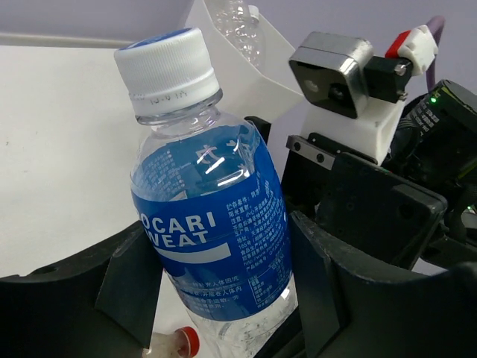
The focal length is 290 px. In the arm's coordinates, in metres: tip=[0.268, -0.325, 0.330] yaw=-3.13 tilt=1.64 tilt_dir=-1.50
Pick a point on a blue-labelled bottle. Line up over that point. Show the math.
Blue-labelled bottle: at (212, 247)
Where the gripper would land: (75, 352)
Error right in the picture ≈ -0.021 m (measured in the arm's xy plane; from this camera angle, the point appears right of the landing spot)
Error up in the picture ≈ -0.039 m (measured in the arm's xy plane; from this camera angle, the point appears above the landing spot)
Picture right, in the arm's axes = (cos(yaw), sin(yaw)) = (cos(-3.13), sin(-3.13)) = (-1.000, -0.012)
Picture up, in the arm's axes = (-sin(yaw), cos(yaw)) = (0.012, -1.000)
Move = error right × picture right + error up × picture up = -0.021 × (-1.000, -0.012) + (-0.039) × (0.012, -1.000) = (0.021, 0.039) m
Goal = tip + move = (0.268, -0.325) + (0.021, 0.039) = (0.289, -0.286) m
Distance to move = √(0.021² + 0.039²) = 0.044 m
Lined up before moving (within 0.02 m)? 0.044 ≥ 0.02, so no
